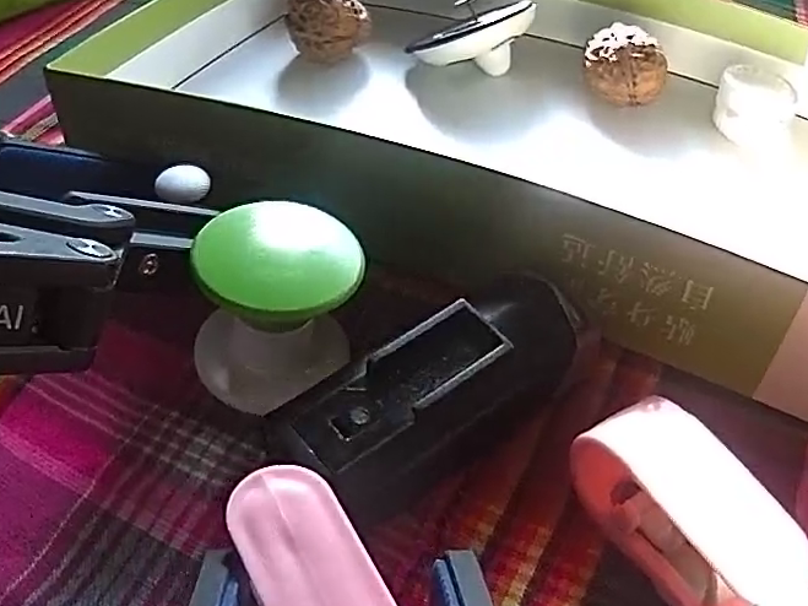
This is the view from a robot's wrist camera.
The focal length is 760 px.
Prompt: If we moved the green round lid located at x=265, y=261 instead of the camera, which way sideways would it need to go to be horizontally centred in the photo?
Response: right

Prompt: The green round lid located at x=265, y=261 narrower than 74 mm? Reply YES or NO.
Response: YES

